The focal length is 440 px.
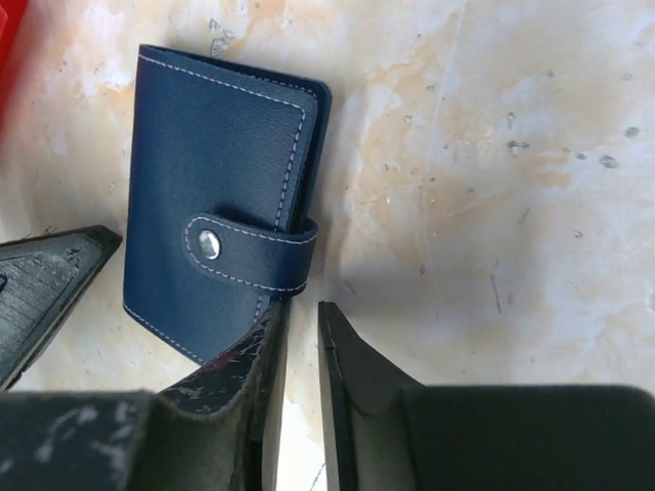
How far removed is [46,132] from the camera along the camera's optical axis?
0.210 meters

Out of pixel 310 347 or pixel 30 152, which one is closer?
pixel 310 347

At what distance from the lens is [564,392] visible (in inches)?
1.35

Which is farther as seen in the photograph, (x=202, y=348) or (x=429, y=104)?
(x=202, y=348)

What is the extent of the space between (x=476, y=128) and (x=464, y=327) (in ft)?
0.188

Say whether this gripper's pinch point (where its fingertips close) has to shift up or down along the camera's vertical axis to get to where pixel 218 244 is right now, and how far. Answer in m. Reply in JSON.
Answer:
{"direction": "up", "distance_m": 0.022}

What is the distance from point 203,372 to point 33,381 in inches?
10.62

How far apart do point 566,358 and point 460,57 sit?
3.34 inches

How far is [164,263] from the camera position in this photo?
0.529 ft

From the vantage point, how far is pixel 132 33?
0.549 feet

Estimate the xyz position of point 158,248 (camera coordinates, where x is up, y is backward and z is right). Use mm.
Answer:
(-1, -161, -63)

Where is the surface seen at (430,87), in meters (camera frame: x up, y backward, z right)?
(0.043, -0.120, 0.028)

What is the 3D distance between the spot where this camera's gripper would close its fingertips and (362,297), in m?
0.020

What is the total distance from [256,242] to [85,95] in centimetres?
12.0

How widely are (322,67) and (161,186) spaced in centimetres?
6.9

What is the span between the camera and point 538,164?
112mm

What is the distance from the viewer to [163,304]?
0.167 m

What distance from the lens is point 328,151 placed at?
0.458ft

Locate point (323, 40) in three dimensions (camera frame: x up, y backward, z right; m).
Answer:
(0.061, -0.131, -0.001)

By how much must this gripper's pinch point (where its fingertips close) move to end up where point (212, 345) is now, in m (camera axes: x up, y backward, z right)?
(-0.015, -0.010, -0.034)

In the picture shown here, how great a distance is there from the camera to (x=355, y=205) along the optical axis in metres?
0.140

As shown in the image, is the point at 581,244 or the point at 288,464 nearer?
the point at 581,244

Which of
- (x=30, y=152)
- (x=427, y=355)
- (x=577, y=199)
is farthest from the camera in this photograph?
(x=30, y=152)

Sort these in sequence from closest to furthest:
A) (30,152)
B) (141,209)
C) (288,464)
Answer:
1. (141,209)
2. (288,464)
3. (30,152)

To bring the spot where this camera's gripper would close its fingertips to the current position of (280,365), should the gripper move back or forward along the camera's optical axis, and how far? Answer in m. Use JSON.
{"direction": "back", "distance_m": 0.027}

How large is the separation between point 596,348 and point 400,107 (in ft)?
0.272

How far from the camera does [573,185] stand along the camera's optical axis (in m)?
0.110
